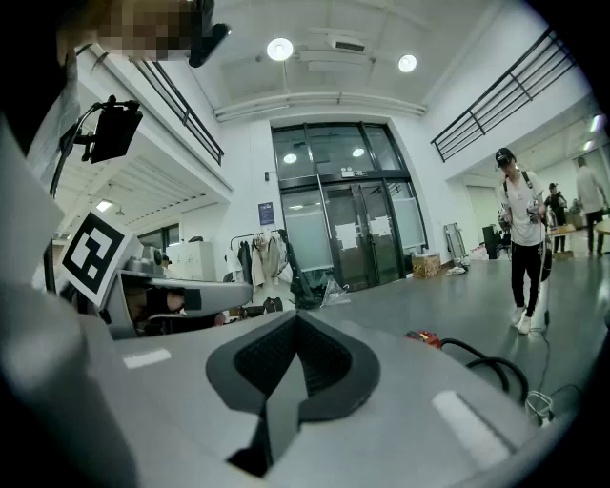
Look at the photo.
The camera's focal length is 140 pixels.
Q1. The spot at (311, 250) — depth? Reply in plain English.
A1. The estimated depth of the spot at (311, 250) from the camera is 3.18 m.

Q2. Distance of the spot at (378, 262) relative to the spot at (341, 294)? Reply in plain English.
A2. The straight-line distance between the spot at (341, 294) and the spot at (378, 262) is 1.32 m.

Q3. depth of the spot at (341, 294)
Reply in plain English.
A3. The depth of the spot at (341, 294) is 2.51 m.

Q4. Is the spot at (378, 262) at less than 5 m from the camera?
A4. yes

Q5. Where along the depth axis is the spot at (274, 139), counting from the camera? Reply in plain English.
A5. The spot at (274, 139) has a depth from the camera of 3.48 m.

